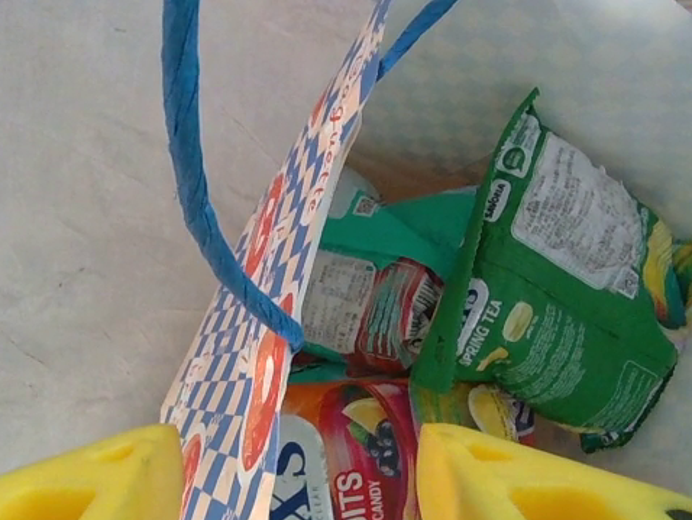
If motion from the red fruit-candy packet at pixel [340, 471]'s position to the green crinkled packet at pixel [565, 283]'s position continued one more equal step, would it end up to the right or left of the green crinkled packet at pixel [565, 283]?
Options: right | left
right
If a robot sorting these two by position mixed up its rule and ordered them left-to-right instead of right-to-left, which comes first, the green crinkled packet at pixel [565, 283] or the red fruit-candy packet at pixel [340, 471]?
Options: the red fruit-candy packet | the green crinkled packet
the red fruit-candy packet
